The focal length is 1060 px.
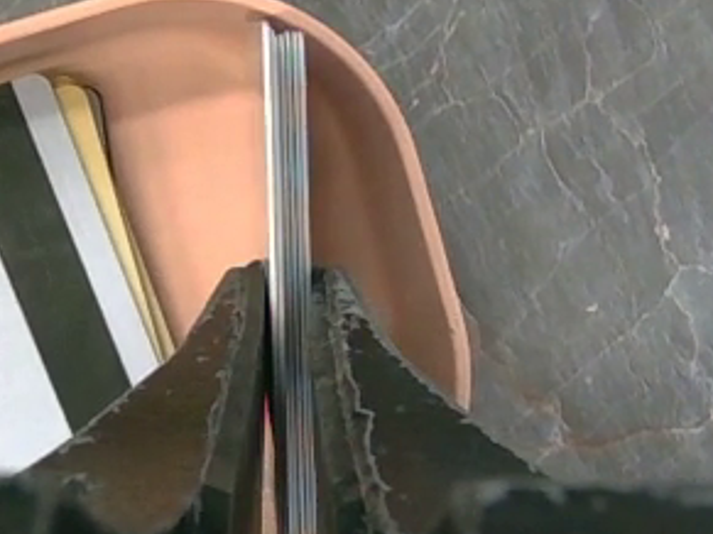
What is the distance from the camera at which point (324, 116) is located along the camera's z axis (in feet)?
0.59

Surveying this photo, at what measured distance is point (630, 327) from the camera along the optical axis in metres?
0.23

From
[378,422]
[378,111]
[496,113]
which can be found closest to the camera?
[378,422]

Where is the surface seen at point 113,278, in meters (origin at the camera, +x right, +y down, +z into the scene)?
(-0.043, 0.002, 0.188)

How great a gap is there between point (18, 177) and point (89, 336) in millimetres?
31

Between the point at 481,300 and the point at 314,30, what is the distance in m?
0.08

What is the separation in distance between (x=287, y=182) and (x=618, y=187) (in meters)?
0.10

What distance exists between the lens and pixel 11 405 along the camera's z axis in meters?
0.19

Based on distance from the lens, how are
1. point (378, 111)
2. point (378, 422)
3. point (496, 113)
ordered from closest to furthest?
point (378, 422) → point (378, 111) → point (496, 113)

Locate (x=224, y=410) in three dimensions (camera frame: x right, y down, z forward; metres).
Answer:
(-0.012, 0.012, 0.093)

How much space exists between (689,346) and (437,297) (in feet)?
0.26

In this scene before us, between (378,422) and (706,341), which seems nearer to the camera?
(378,422)

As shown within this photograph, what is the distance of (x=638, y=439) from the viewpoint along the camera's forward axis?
0.23 m

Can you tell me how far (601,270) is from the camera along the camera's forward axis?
0.735 feet

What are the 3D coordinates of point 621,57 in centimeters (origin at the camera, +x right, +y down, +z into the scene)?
(5.5, -4.4, 21.9)

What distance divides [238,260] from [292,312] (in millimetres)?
77

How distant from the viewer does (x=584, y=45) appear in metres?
0.22

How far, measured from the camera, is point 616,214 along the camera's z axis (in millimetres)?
223

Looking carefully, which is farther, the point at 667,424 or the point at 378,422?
the point at 667,424

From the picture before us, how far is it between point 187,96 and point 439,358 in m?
0.07

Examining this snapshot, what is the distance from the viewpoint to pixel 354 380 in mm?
101

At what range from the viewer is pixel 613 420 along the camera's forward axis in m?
0.23

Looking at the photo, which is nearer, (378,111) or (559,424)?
(378,111)
